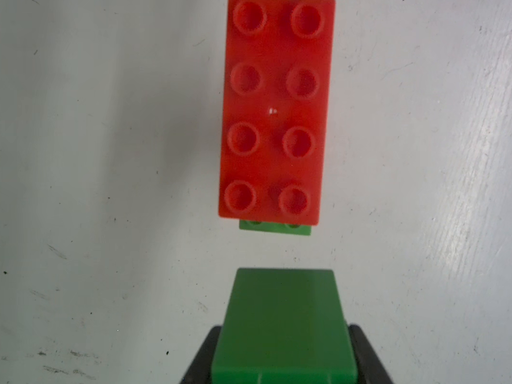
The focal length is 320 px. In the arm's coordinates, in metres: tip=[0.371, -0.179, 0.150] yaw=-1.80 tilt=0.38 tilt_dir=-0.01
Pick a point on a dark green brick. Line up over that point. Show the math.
Dark green brick: at (284, 319)
Spot straight below the gripper: (288, 341)
Error right in the picture: about 0.000 m
Error up in the picture: about 0.010 m
Picture right, in the arm's axes = (cos(yaw), sin(yaw)) = (cos(-1.80), sin(-1.80)) = (-0.227, -0.974)
Picture up, in the arm's axes = (-sin(yaw), cos(yaw)) = (0.974, -0.227)
Move = error right * picture right + error up * picture up = 0.000 * (-0.227, -0.974) + 0.010 * (0.974, -0.227) = (0.010, -0.002) m
New position = tip + move = (0.371, -0.179) + (0.010, -0.002) = (0.381, -0.181) m
Distance to move = sqrt(0.010^2 + (-0.002)^2) = 0.010 m
Lined up already (within 0.02 m)? 0.010 < 0.02, so yes
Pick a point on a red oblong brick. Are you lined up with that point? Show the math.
Red oblong brick: at (277, 106)
Spot straight below the gripper: (288, 341)
Error right in the picture: about -0.004 m
Error up in the picture: about 0.064 m
Picture right, in the arm's axes = (cos(yaw), sin(yaw)) = (cos(-1.80), sin(-1.80)) = (-0.227, -0.974)
Picture up, in the arm's axes = (-sin(yaw), cos(yaw)) = (0.974, -0.227)
Move = error right * picture right + error up * picture up = -0.004 * (-0.227, -0.974) + 0.064 * (0.974, -0.227) = (0.063, -0.011) m
New position = tip + move = (0.371, -0.179) + (0.063, -0.011) = (0.434, -0.190) m
Distance to move = sqrt(0.063^2 + (-0.011)^2) = 0.064 m
Lined up (within 0.02 m)? 0.064 >= 0.02, so no
